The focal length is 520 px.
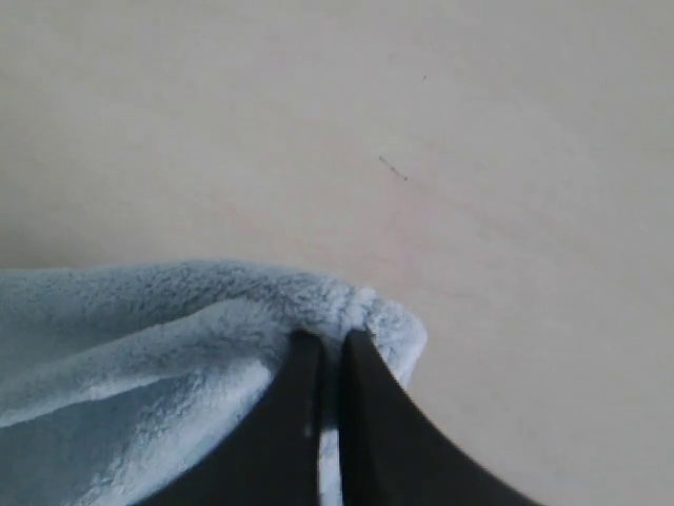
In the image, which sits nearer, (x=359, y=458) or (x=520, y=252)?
(x=359, y=458)

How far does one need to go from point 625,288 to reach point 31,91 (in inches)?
14.96

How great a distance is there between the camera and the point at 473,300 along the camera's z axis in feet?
0.978

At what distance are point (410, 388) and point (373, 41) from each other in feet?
0.708

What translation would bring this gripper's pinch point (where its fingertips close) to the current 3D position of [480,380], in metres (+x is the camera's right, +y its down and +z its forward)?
(0.081, 0.050, 0.168)

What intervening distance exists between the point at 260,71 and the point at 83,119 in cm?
11.5

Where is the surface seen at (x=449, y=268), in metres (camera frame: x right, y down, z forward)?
(0.066, 0.022, 0.303)

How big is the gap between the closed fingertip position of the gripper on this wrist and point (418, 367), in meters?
0.182

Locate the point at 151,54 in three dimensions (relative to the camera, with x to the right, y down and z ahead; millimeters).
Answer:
(-119, -114, 338)

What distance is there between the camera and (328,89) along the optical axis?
33.0cm

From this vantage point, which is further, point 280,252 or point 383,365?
point 280,252

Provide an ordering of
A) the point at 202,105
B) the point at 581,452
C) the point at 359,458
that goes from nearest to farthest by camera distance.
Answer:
the point at 359,458, the point at 581,452, the point at 202,105

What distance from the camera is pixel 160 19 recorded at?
1.127 feet

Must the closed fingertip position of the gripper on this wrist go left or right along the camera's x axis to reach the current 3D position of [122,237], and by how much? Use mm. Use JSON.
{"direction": "left", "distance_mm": 126}

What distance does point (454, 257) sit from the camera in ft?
0.997

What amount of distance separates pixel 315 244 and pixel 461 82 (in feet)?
0.455

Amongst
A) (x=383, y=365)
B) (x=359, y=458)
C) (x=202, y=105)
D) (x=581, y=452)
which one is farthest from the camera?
(x=202, y=105)

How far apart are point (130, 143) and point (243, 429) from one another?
284 mm

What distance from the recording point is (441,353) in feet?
0.956

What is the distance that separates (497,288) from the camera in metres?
0.300

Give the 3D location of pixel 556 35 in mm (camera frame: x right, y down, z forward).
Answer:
(142, -126, 336)

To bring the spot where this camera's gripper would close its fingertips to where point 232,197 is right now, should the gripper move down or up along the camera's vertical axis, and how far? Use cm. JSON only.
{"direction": "up", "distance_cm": 5.2}

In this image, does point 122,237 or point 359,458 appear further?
point 122,237

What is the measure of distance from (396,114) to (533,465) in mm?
213

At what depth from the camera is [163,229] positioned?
31.1 cm

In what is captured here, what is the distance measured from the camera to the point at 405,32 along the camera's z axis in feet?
1.110

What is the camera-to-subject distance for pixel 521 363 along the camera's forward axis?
29.0cm
